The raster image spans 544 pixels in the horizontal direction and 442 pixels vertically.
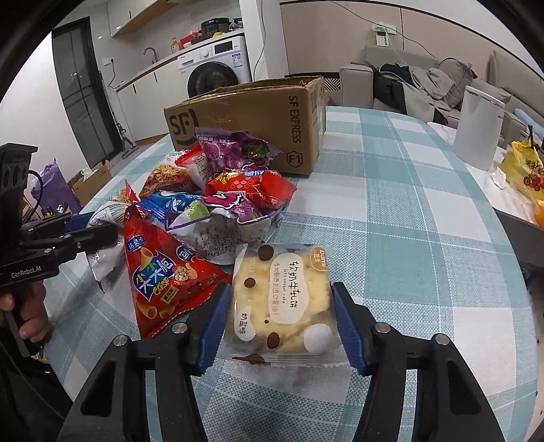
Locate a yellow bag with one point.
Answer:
(527, 171)

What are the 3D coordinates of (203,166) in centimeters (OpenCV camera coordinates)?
(-8.0, -6.5, 23.7)

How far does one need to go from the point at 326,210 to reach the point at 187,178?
163mm

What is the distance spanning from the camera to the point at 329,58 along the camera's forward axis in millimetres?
1785

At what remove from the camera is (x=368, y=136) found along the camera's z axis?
0.353 m

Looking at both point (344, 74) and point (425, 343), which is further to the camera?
point (344, 74)

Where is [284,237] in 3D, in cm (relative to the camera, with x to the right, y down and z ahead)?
(1.2, 1.5, 20.0)

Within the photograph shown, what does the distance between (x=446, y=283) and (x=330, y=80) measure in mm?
2438

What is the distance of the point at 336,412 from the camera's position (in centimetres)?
8.5

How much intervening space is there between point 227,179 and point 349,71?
1321mm

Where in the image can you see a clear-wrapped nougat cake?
(281, 299)

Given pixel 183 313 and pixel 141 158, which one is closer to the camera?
pixel 183 313

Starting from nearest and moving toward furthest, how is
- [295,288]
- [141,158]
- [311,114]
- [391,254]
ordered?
[295,288]
[391,254]
[311,114]
[141,158]

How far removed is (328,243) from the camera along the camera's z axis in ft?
0.610

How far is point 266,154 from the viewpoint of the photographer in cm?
24.2

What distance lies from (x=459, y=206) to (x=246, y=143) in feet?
0.910

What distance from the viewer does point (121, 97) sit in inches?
80.10

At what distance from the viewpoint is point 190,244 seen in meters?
0.158

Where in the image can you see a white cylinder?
(479, 129)

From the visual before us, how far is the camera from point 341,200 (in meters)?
0.227
